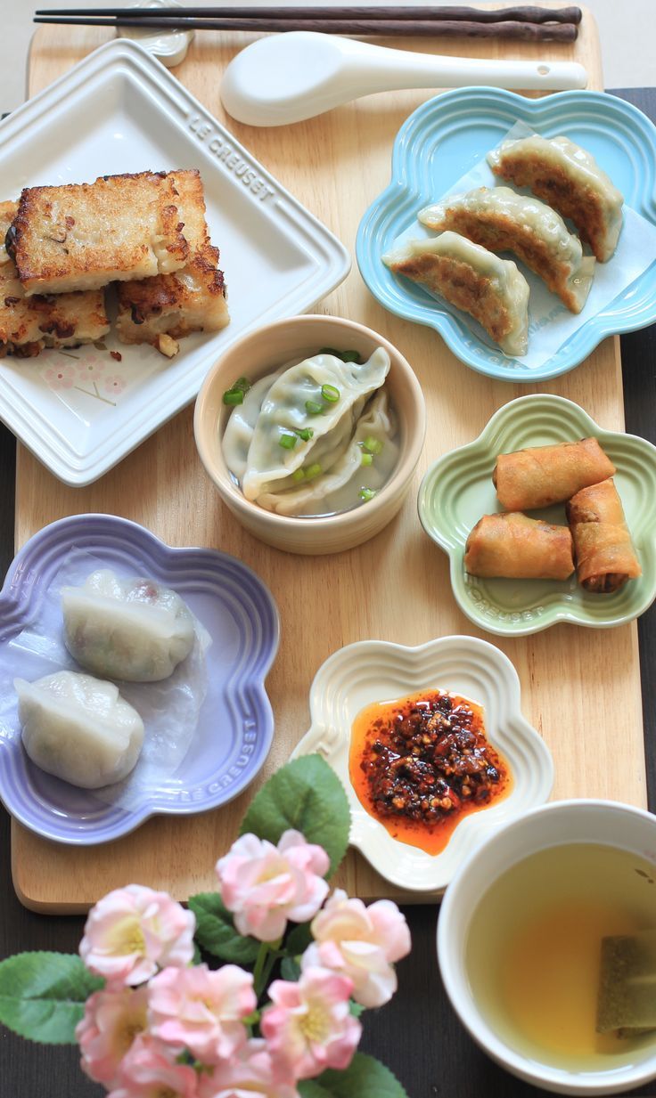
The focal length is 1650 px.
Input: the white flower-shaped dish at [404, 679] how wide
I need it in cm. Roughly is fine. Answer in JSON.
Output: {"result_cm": 9}
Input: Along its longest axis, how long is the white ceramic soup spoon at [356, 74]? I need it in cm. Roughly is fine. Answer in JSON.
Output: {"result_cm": 15}
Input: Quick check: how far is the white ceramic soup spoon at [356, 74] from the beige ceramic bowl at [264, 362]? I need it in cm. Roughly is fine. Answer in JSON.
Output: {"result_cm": 14}
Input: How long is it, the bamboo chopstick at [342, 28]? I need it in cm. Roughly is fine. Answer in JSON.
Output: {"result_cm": 23}
